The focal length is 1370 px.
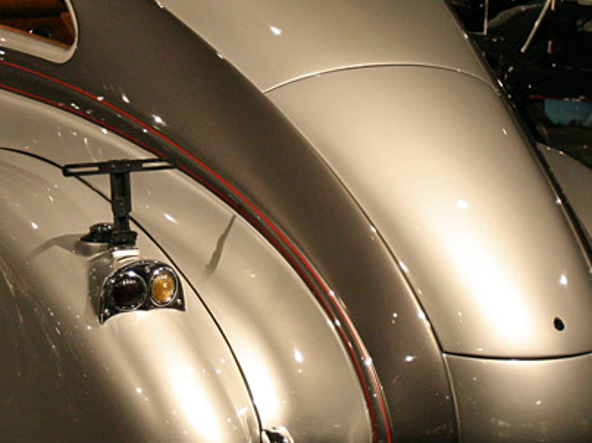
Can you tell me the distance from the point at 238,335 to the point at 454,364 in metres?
0.47

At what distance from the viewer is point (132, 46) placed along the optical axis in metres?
3.34

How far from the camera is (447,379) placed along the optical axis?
9.81ft

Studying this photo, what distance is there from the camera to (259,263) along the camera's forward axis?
313 cm

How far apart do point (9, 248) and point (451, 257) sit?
3.20 ft

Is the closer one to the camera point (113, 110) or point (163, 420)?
point (163, 420)

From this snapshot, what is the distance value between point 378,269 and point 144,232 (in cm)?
56

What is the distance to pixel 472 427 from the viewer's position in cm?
299

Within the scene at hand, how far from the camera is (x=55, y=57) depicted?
3.48 metres

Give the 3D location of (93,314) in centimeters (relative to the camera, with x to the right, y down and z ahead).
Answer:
(-43, 20, 289)

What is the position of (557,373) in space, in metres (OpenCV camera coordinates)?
(0.56, 0.33, 3.05)

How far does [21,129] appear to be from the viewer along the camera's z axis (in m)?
3.51

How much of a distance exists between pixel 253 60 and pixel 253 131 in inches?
7.3

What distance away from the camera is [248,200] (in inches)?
124

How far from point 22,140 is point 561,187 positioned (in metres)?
1.53

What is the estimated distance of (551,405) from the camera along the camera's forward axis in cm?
302

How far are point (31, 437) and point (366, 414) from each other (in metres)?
0.73

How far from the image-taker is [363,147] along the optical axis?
10.3ft

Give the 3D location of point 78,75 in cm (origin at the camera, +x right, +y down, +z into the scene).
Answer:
(-55, -37, 342)
